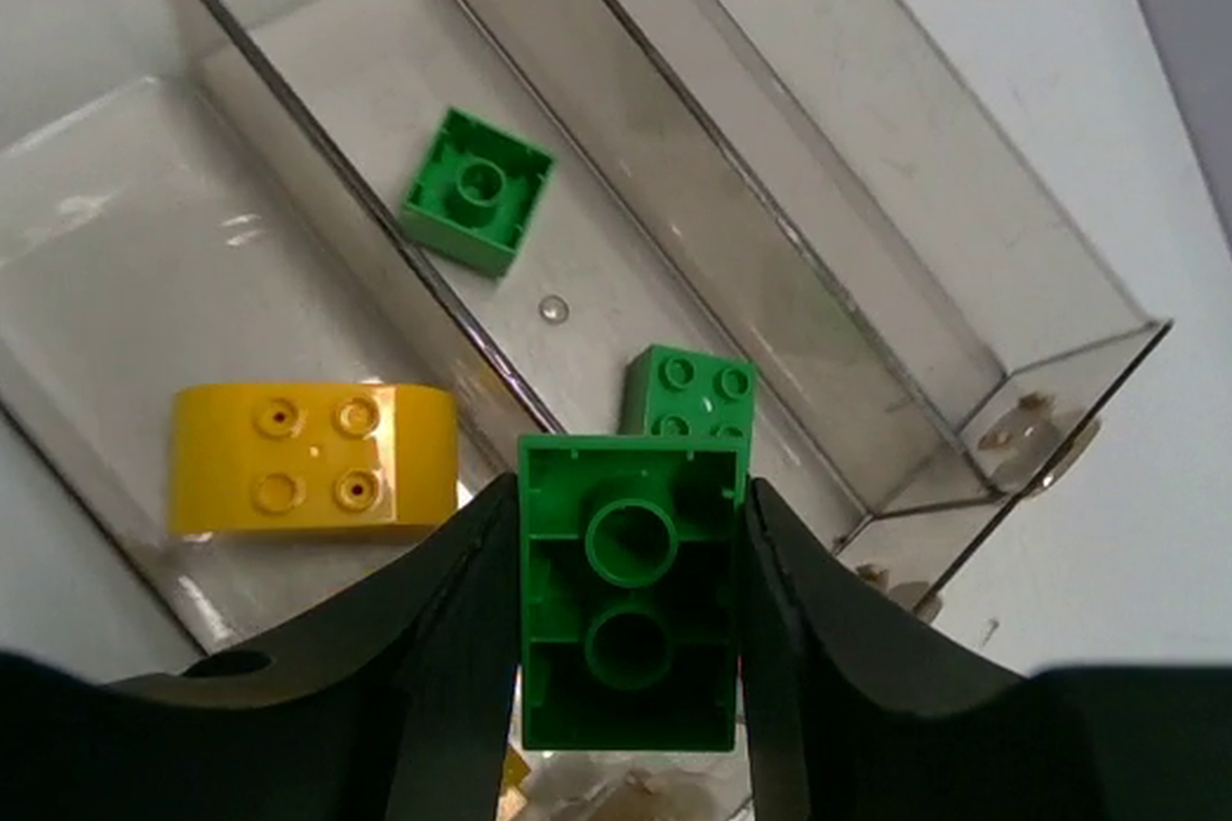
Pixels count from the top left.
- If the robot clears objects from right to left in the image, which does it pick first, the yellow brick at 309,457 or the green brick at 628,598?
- the green brick
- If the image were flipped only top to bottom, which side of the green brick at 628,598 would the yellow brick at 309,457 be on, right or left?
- left
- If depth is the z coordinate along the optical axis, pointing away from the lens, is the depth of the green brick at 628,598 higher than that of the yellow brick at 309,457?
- no
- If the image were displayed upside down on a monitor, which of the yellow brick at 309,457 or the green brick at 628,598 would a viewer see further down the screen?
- the yellow brick
